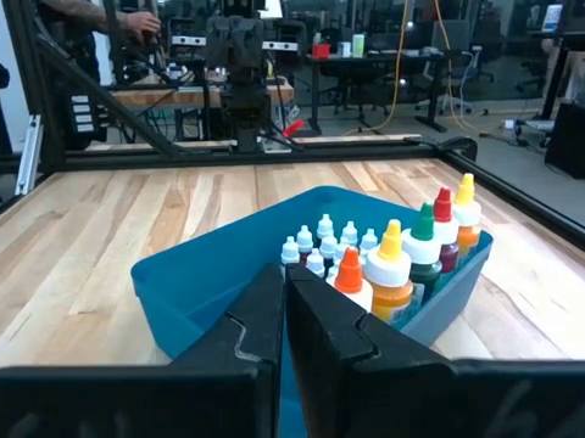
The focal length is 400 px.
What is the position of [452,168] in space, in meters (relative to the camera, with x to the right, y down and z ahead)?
(0.279, -0.089, 0.724)

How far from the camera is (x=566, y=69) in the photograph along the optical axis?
3.63m

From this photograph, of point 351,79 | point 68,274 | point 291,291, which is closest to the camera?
point 291,291

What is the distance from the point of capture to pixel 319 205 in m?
0.44

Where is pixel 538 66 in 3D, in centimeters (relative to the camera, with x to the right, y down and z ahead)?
(230.0, -144.1, 395.1)

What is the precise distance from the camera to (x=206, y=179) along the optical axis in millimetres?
693

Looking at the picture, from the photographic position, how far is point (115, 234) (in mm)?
493

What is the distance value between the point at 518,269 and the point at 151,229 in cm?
42.7

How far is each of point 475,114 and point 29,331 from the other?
14.704ft

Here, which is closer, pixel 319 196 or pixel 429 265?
pixel 429 265

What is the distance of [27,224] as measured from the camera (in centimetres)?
52.8

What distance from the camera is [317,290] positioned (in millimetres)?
88

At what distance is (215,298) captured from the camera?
35.3cm

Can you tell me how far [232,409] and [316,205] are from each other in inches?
15.82

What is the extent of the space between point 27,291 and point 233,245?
8.52 inches

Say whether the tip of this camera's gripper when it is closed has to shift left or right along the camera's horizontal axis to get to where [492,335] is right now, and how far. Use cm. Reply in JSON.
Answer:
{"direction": "right", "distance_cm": 16.5}

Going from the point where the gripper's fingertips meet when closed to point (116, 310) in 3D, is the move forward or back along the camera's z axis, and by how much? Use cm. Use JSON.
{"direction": "forward", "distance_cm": 23.2}

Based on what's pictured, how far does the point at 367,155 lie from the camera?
78.6 centimetres

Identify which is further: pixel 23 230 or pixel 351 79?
pixel 351 79

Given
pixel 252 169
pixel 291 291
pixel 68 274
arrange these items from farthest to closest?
pixel 252 169 → pixel 68 274 → pixel 291 291

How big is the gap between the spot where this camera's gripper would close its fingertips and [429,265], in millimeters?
200

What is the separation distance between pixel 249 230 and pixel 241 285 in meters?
0.05

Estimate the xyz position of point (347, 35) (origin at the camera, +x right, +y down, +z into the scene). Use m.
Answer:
(0.432, -1.453, 3.195)

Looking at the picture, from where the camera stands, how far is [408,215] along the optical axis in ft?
1.33

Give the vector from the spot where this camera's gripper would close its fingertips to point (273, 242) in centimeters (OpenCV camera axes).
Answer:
(-1.9, 0.5, 28.7)

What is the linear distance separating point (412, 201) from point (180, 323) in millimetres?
419

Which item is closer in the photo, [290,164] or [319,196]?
[319,196]
